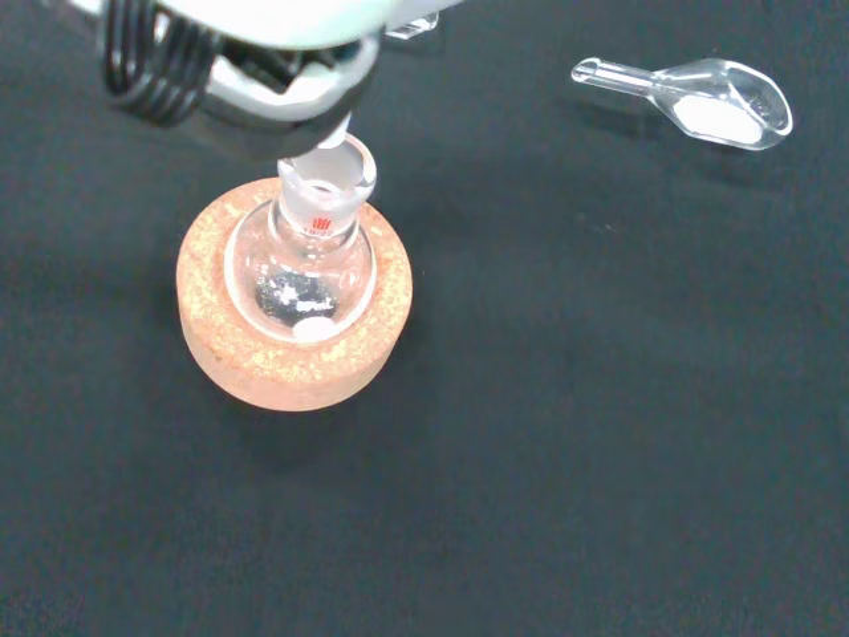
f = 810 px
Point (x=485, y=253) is 0.000 m above the work surface.
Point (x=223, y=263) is 0.032 m above the work surface.
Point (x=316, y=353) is 0.029 m above the work surface.
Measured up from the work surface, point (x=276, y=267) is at 0.045 m.
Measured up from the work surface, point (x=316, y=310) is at 0.035 m.
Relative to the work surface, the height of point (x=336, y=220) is 0.078 m.
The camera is 0.276 m above the work surface.
